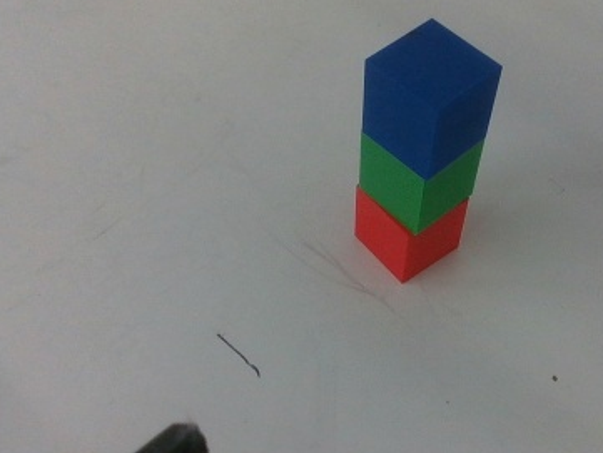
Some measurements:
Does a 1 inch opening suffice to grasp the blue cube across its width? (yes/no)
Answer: No.
